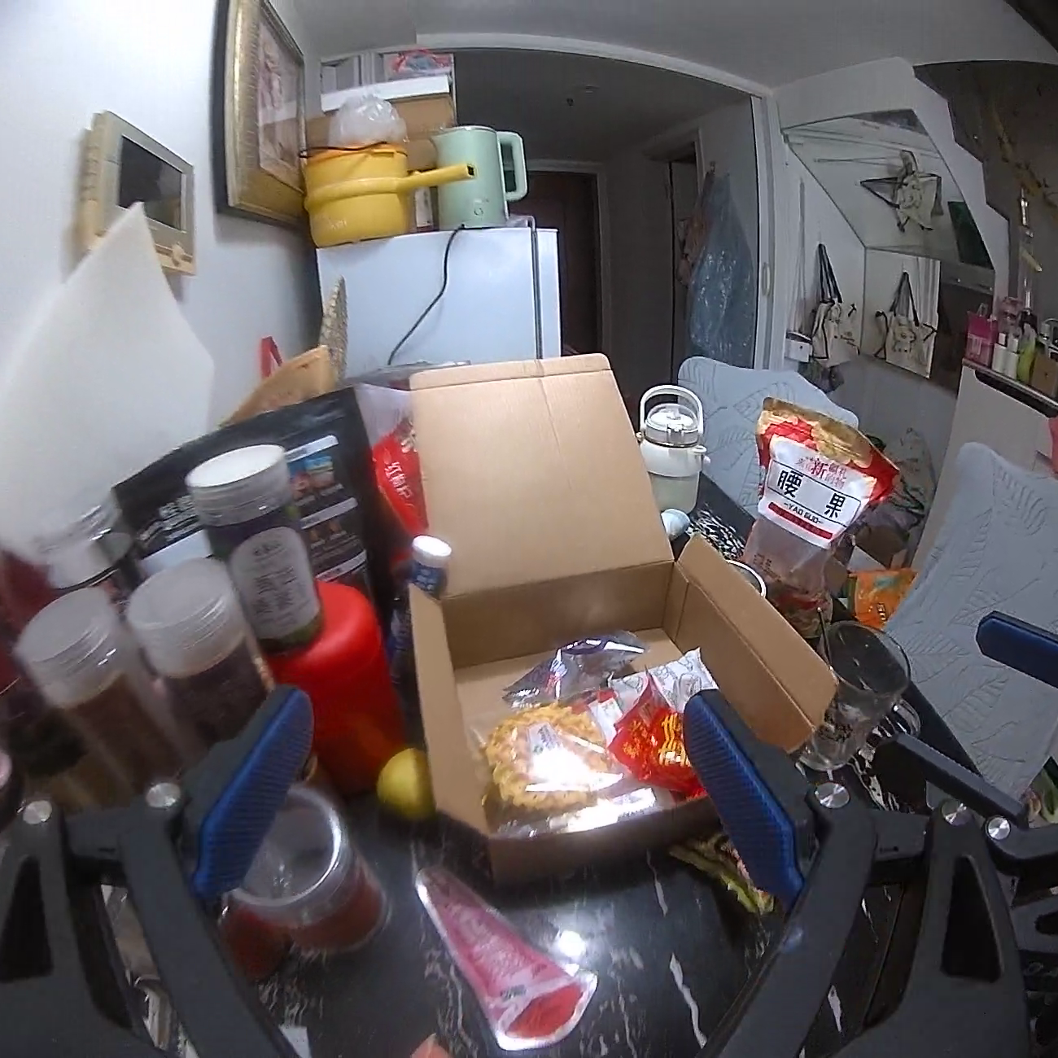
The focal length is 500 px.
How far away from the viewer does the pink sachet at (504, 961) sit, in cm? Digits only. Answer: 23.6
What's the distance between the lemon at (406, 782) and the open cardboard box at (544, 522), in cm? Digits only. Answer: 26.6
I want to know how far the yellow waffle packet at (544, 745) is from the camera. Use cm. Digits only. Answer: 32.1
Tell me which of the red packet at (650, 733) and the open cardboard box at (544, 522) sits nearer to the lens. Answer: red packet
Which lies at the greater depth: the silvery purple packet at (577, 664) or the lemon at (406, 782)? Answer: silvery purple packet
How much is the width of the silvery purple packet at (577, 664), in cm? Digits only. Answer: 4.4
